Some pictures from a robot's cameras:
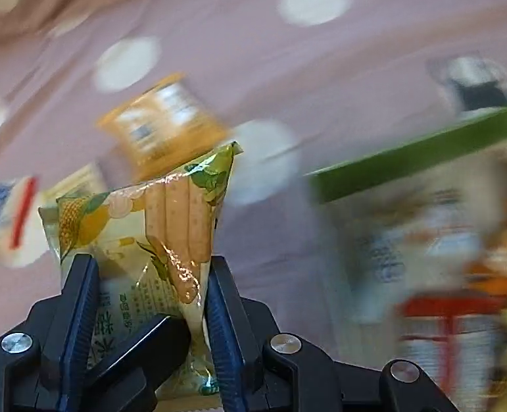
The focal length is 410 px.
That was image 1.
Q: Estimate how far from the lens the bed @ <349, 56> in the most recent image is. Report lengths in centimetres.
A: 32.9 cm
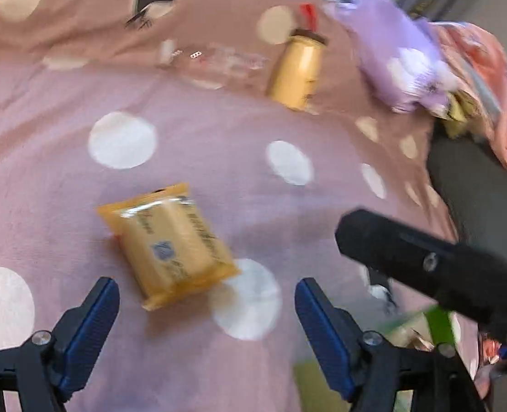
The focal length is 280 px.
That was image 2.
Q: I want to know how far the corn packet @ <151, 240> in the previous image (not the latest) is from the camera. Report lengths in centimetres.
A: 11.5 cm
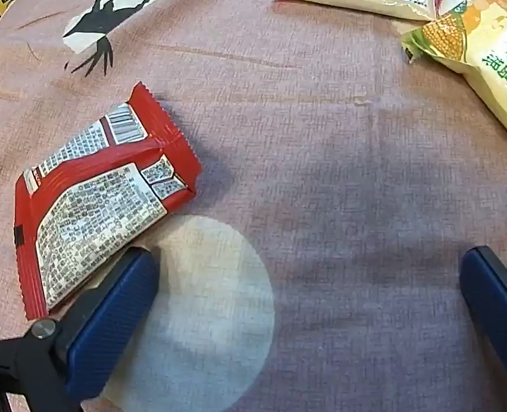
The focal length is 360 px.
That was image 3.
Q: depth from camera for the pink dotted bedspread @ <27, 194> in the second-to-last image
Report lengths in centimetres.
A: 17.1 cm
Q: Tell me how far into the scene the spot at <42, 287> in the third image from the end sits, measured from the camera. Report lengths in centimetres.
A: 29.0 cm
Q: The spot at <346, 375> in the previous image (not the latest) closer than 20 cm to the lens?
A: yes
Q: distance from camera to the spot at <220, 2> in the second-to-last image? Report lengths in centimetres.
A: 33.9 cm
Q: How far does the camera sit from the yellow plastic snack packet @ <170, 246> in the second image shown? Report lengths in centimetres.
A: 19.0 cm
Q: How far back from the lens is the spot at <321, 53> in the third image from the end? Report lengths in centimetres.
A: 33.7 cm
